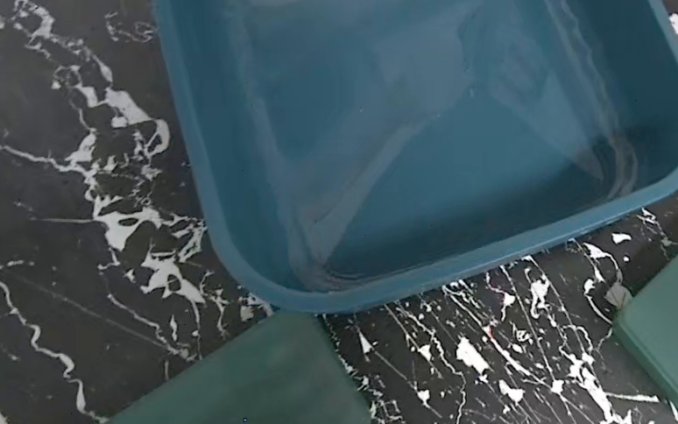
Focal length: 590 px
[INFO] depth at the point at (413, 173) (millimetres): 353
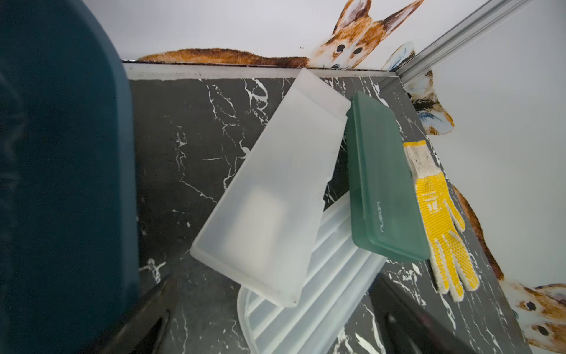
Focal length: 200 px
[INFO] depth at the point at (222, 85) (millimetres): 192
